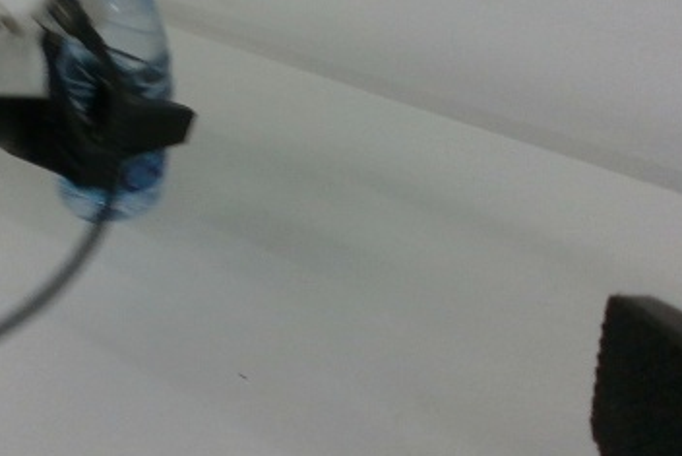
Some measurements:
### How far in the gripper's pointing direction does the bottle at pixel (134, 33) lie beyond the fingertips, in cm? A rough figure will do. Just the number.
34

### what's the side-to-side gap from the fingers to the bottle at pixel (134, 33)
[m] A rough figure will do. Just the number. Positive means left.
0.06

